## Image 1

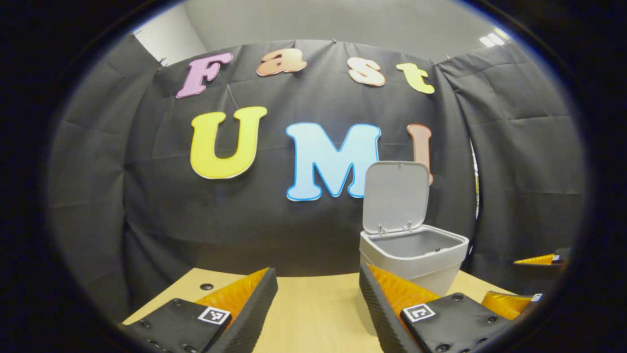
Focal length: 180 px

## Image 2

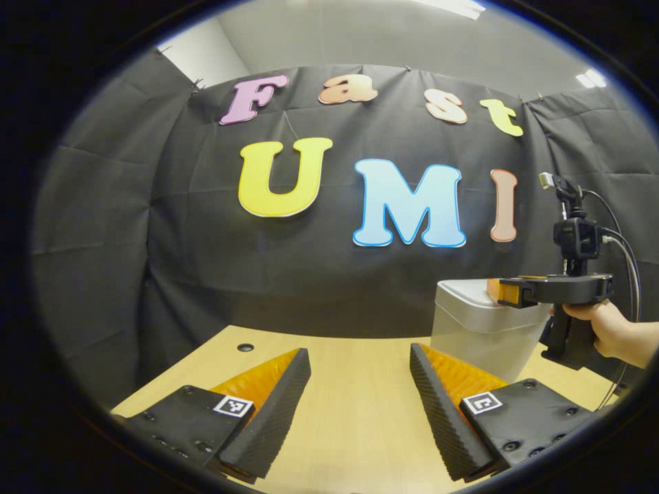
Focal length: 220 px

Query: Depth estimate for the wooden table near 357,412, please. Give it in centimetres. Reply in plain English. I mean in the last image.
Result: The wooden table near 357,412 lies at roughly 34 centimetres from the camera.
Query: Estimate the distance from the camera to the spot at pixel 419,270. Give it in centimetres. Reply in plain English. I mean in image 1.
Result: The image puts the spot at pixel 419,270 at a depth of 24 centimetres.
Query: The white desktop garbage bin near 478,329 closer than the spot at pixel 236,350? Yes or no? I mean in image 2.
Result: yes
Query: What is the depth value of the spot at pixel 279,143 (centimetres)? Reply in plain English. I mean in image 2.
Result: From where the picture was taken, the spot at pixel 279,143 is about 70 centimetres away.
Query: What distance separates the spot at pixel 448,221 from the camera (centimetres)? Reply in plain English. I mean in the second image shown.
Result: From where the picture was taken, the spot at pixel 448,221 is about 66 centimetres away.
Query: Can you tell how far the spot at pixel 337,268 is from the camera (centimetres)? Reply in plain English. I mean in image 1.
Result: Looking through the camera, the spot at pixel 337,268 is about 67 centimetres away.
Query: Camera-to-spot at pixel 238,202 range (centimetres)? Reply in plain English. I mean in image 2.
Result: The spot at pixel 238,202 has a depth from the camera of 73 centimetres.
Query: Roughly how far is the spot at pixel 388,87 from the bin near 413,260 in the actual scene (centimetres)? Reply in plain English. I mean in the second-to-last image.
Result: Going straight from the spot at pixel 388,87 to the bin near 413,260 covers 84 centimetres.
